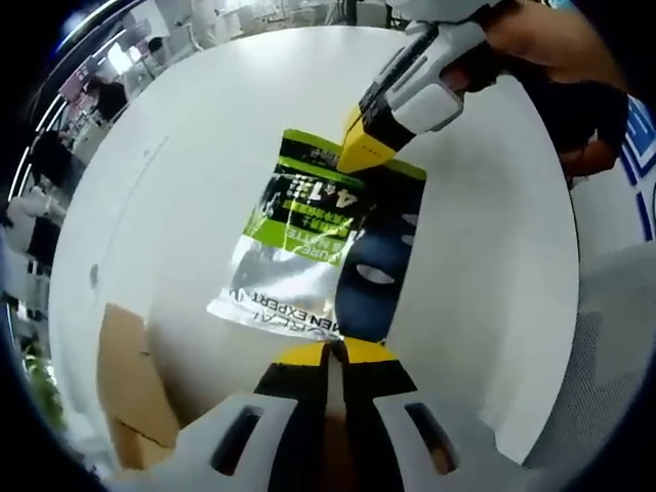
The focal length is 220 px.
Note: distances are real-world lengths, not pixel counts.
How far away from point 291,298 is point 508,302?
0.161 meters

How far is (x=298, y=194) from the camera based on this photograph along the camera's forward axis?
6.30 inches

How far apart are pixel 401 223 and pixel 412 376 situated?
10.5 centimetres

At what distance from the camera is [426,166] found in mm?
162

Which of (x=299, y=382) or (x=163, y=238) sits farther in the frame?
(x=163, y=238)

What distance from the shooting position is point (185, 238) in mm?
162

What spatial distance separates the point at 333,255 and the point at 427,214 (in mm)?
75

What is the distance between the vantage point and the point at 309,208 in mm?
155

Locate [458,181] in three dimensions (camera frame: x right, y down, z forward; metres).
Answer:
(0.103, -0.052, 0.156)

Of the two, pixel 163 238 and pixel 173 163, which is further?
pixel 173 163

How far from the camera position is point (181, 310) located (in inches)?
5.57

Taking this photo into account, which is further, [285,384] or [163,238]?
[163,238]

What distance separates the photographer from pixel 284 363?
0.076 metres

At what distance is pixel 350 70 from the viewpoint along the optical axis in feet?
0.735

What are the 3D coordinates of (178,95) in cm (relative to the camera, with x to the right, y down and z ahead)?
(-32.8, -31.0, 28.0)

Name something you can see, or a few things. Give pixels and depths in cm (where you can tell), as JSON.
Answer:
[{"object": "box", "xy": [127, 383]}, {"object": "soft pouch", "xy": [309, 241], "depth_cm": 14.7}, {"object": "white table", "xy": [205, 123], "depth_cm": 21.6}]

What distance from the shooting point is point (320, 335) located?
128 mm

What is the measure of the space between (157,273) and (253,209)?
0.120m
